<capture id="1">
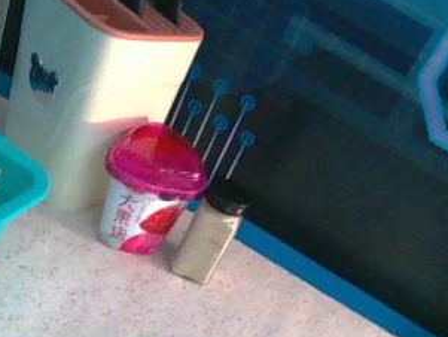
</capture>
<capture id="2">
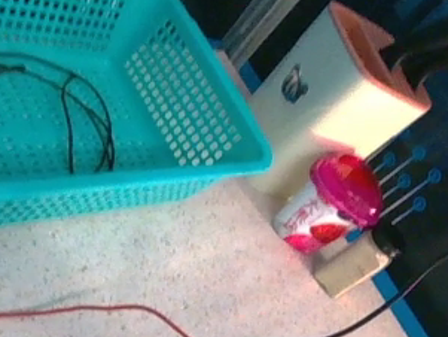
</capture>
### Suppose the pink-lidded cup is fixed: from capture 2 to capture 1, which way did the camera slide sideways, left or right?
Right

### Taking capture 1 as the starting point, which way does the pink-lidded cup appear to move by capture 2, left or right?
Right

